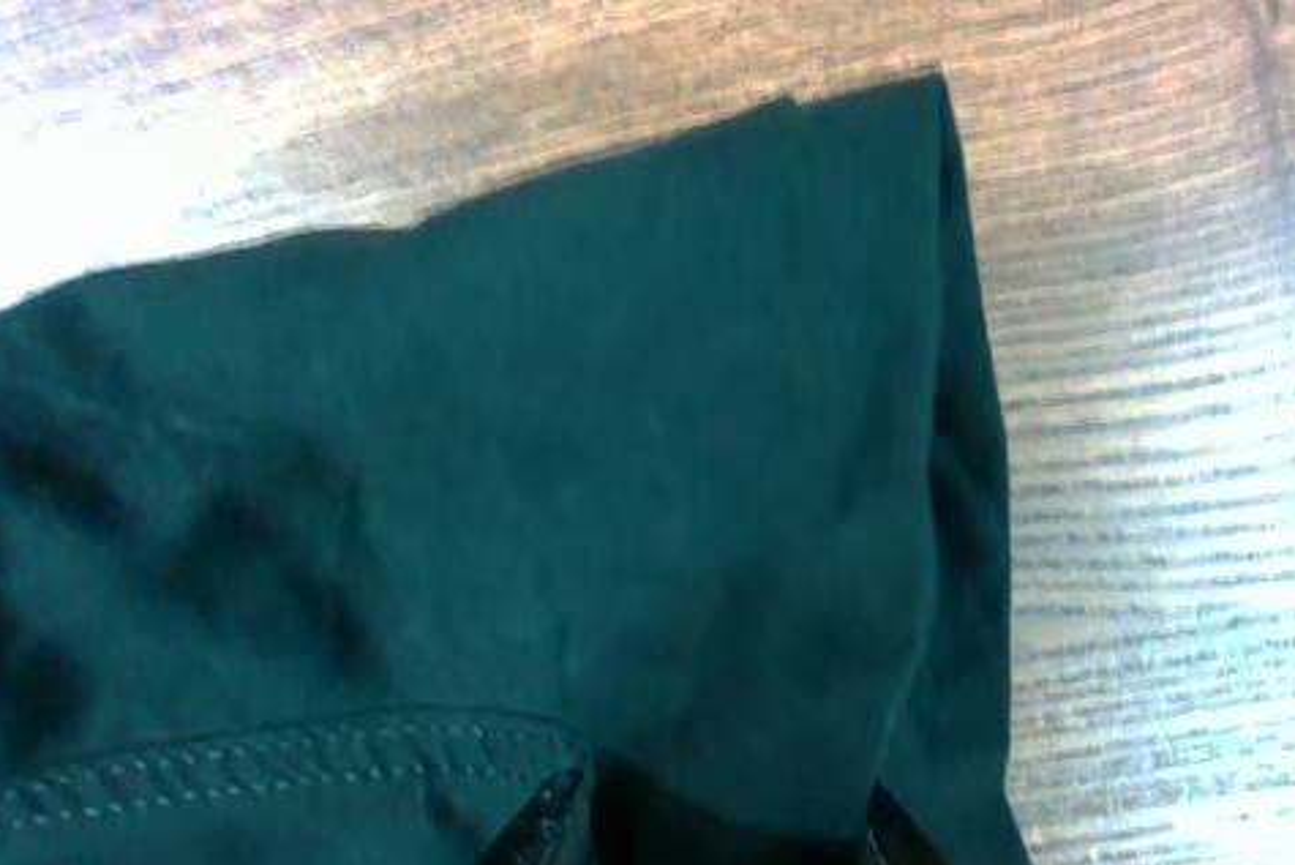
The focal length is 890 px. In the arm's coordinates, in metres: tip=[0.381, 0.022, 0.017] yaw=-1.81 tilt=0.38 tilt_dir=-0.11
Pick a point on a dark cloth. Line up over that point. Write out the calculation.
Dark cloth: pixel (538, 459)
Spot straight below the gripper: (733, 756)
Offset right in the image ≈ -0.027 m
Offset up in the image ≈ 0.038 m
Image right, in the arm's axes = (cos(yaw), sin(yaw)) = (cos(-1.81), sin(-1.81)) = (-0.237, -0.972)
Image up, in the arm's axes = (-sin(yaw), cos(yaw)) = (0.972, -0.237)
Move = offset right · image right + offset up · image up = -0.027 · (-0.237, -0.972) + 0.038 · (0.972, -0.237) = (0.043, 0.017) m
Goal = tip + move = (0.381, 0.022) + (0.043, 0.017) = (0.424, 0.039) m
Distance to move = √(0.043² + 0.017²) = 0.046 m
Lined up before the move (within 0.02 m)? 0.046 ≥ 0.02, so no
